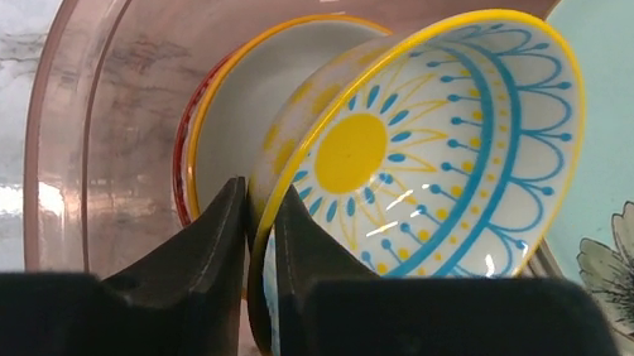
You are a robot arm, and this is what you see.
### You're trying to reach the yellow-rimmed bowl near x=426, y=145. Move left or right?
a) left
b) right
b)

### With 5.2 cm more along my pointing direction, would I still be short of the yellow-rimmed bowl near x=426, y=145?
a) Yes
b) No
b)

